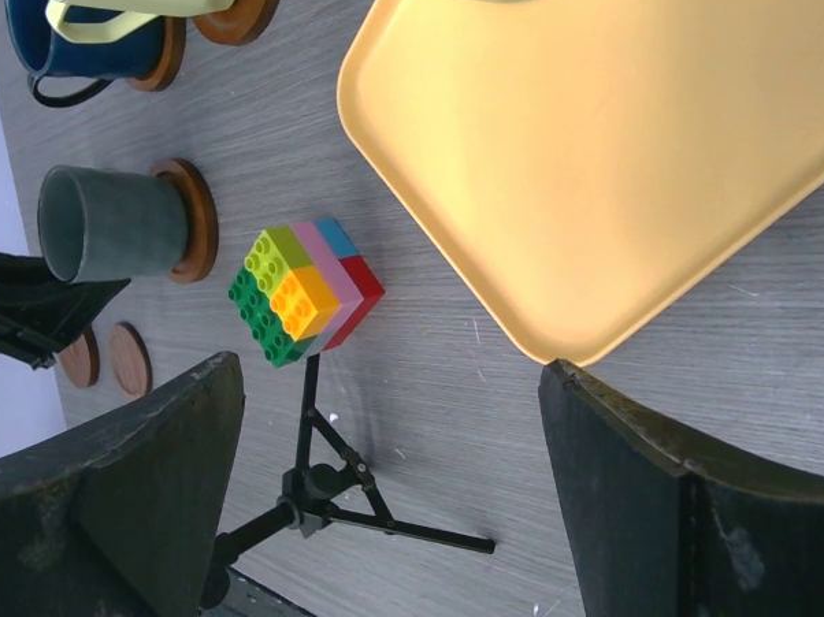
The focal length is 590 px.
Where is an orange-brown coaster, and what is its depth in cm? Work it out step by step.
Position in the image: (177, 171)
Opposite edges: (176, 159), (199, 280)
Size in the image = √((199 - 176)² + (280 - 159)²) = 123 px
Actual size ≈ 10.2 cm
Distance from the camera = focal length × actual size / size in the image = 590 × 10.2 / 123 = 48.9 cm
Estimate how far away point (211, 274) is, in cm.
51.1
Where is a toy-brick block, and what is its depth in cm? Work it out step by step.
Position in the image: (278, 255)
Opposite edges: (253, 275), (297, 239)
Size in the image = √((297 - 253)² + (275 - 239)²) = 57 px
Actual size ≈ 3.6 cm
Distance from the camera = focal length × actual size / size in the image = 590 × 3.6 / 57 = 37.3 cm
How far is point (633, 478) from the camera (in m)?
0.090
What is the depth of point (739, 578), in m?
0.062
